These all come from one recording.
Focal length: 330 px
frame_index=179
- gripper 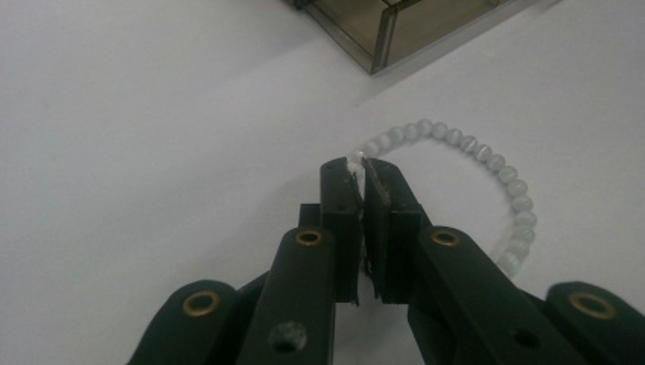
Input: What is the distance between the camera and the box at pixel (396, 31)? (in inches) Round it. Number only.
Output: 5
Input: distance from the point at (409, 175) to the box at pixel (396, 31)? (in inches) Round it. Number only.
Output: 2
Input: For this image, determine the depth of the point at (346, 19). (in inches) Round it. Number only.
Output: 6
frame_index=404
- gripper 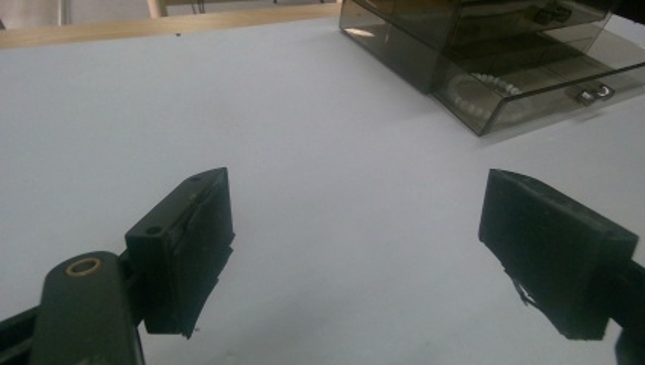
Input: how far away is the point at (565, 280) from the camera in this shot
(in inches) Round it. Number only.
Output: 3
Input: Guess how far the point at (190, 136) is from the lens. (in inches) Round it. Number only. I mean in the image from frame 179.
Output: 5
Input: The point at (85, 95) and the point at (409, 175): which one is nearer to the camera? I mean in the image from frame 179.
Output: point at (409, 175)
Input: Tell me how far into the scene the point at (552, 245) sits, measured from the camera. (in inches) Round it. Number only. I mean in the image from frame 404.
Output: 3
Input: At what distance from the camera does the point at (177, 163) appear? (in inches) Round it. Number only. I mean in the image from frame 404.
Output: 7
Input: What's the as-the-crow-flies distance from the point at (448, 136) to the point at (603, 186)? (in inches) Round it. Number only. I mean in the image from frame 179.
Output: 2
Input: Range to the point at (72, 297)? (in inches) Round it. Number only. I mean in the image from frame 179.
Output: 4
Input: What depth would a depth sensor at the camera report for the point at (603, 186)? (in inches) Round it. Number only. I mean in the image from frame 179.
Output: 4
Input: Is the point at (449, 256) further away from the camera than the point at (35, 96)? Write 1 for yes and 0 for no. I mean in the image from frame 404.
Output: 0
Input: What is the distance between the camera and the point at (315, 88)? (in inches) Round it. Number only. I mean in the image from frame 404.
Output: 10
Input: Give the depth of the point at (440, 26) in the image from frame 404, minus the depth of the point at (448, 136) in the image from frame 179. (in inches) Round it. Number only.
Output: 4
